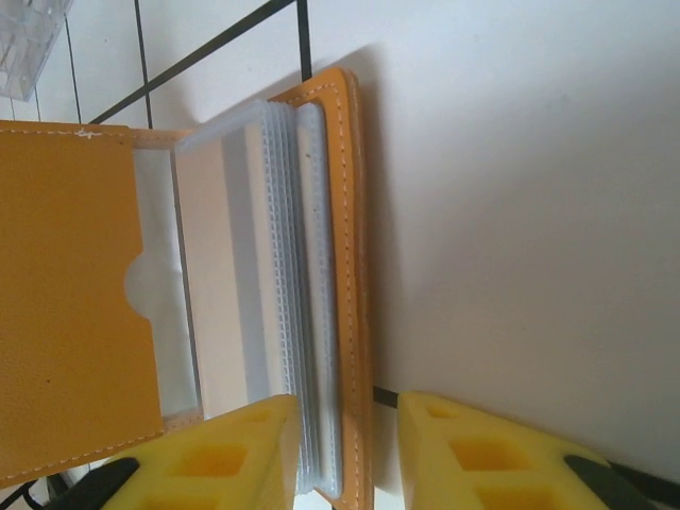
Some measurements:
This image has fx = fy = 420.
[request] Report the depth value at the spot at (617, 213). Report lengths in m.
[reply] Around 0.062 m
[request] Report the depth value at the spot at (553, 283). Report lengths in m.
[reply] Around 0.070 m
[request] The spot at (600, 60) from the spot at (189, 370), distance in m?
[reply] Around 0.148 m
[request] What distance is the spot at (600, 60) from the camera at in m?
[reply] Around 0.061 m
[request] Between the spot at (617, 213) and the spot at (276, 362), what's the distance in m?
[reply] Around 0.076 m
